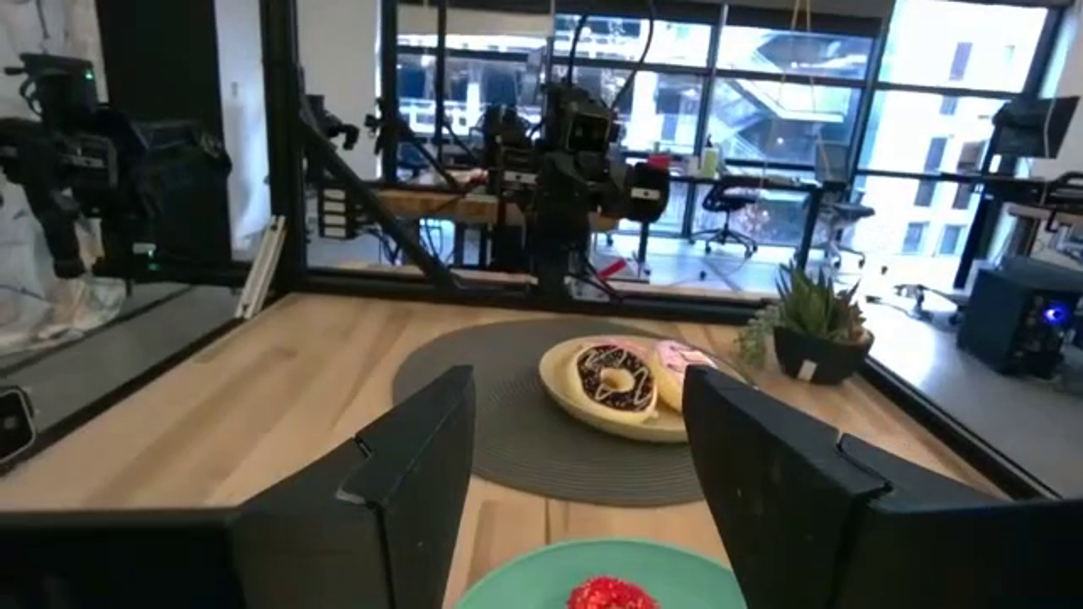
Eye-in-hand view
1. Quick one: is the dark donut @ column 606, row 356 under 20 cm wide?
yes
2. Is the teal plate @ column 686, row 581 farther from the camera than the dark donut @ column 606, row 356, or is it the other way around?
the dark donut
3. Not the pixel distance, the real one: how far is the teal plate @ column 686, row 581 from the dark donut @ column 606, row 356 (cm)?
22.0 cm
